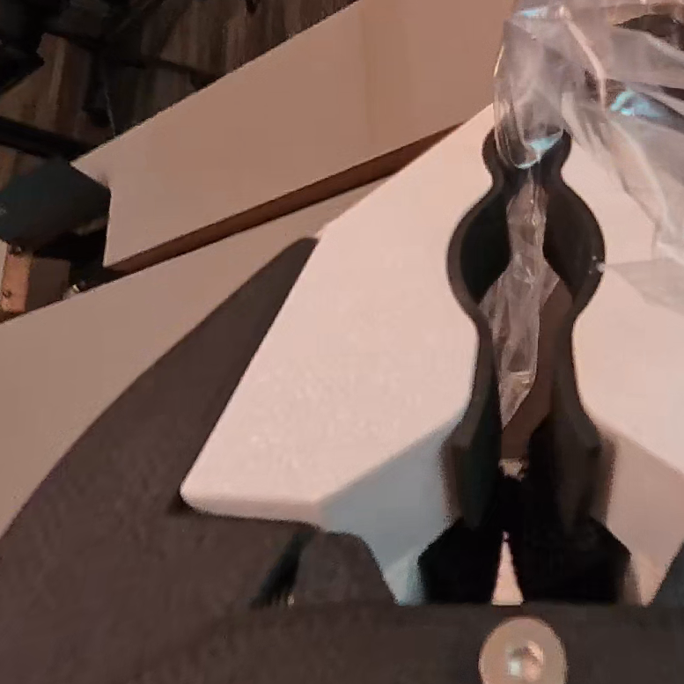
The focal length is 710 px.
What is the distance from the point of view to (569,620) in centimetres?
5.5

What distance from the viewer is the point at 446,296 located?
0.284 ft

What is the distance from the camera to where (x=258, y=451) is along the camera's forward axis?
7.6cm

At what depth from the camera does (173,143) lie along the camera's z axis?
31.58 inches

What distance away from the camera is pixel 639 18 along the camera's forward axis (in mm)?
91

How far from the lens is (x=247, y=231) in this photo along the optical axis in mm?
687

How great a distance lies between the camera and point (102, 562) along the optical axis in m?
0.072
